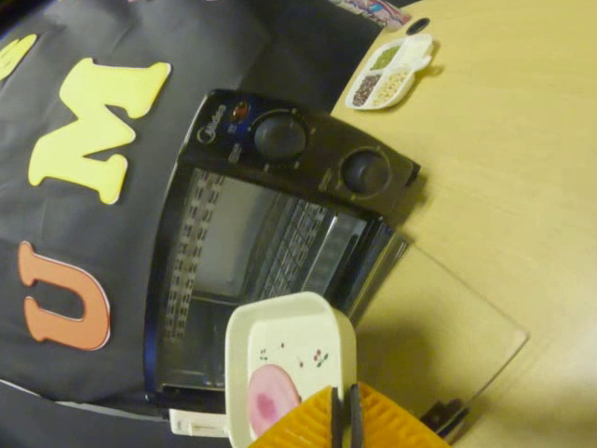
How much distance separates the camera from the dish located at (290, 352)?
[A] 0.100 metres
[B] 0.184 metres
B

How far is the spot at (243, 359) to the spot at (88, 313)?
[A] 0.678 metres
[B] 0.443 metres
A

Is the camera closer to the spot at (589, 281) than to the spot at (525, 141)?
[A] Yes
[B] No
A

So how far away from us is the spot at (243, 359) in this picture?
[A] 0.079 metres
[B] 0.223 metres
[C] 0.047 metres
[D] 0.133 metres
B

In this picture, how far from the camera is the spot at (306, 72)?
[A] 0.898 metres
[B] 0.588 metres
B

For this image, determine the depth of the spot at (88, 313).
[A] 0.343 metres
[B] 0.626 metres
B

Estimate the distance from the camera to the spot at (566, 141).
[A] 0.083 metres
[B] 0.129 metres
B

